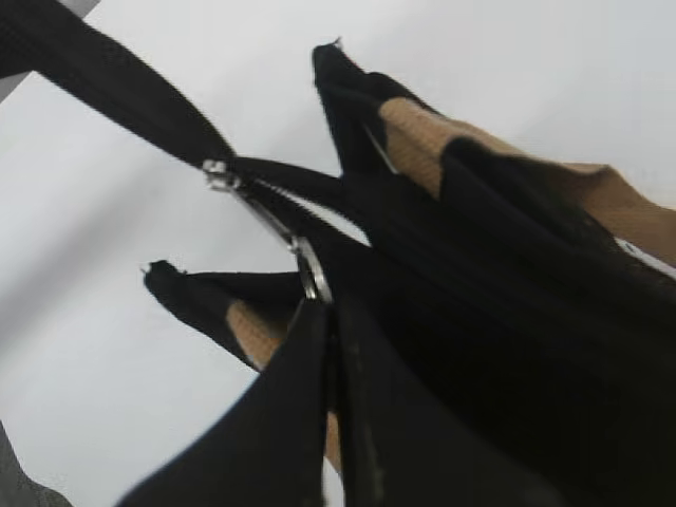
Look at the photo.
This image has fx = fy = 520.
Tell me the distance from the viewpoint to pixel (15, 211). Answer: I'd estimate 20.3 in.
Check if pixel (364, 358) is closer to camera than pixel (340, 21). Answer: Yes.
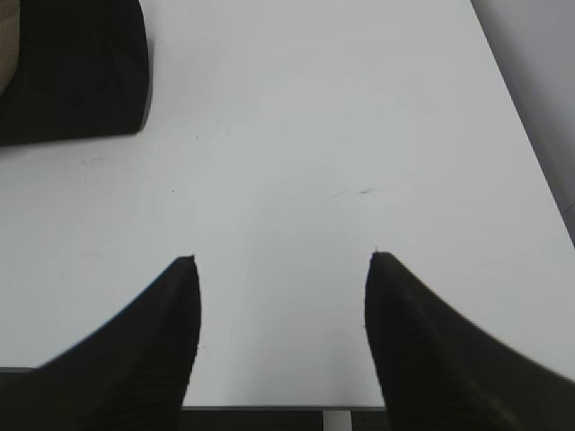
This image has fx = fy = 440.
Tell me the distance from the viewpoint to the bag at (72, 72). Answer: I'd estimate 14.6 in.
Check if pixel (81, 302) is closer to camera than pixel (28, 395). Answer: No.
